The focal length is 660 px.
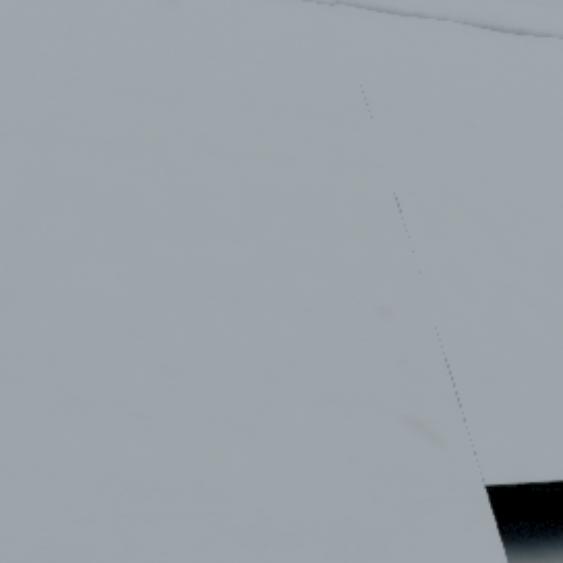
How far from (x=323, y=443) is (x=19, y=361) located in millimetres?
787

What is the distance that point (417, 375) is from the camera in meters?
1.94

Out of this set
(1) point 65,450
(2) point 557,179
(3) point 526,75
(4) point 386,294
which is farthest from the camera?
(3) point 526,75

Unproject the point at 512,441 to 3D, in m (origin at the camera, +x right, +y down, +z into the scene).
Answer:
(0.64, 0.43, 1.87)

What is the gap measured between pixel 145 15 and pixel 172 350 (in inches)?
68.2

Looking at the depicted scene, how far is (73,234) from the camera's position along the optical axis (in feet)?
6.68

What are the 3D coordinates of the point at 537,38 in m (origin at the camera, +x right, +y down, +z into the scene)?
(1.47, -1.39, 3.53)

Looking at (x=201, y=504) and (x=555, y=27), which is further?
(x=555, y=27)

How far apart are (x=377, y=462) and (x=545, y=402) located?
57 cm

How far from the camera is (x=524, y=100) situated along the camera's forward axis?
9.98 feet

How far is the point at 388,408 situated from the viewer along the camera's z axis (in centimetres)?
185

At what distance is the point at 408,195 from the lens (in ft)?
7.98

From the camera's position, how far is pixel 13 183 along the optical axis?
2.10m

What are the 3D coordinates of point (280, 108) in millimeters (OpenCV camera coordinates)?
(-1, -707, 2620)

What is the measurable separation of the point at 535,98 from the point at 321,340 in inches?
75.4

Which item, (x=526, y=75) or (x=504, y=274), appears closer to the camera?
(x=504, y=274)

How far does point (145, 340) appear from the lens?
1847 mm

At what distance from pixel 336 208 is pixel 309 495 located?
3.25ft

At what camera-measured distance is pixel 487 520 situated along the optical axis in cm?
173

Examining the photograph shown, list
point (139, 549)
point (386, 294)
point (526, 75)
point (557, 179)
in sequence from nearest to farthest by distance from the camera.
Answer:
point (139, 549) → point (386, 294) → point (557, 179) → point (526, 75)

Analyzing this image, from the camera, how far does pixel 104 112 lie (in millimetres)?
2404

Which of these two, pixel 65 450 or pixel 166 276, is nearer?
pixel 65 450

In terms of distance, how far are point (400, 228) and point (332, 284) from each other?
39cm
